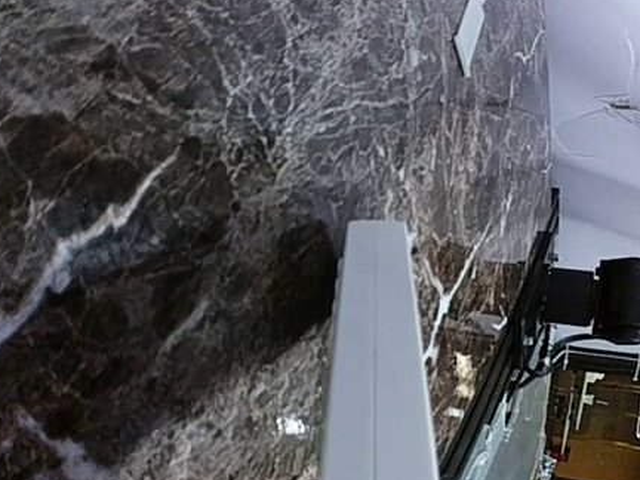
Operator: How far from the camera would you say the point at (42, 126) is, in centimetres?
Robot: roughly 8.0 cm
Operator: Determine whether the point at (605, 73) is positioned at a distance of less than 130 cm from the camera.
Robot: yes
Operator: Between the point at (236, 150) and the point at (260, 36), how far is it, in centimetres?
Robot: roughly 3.1 cm
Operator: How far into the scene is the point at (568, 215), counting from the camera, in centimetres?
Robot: roughly 70.0 cm
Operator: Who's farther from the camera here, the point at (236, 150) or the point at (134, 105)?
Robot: the point at (236, 150)
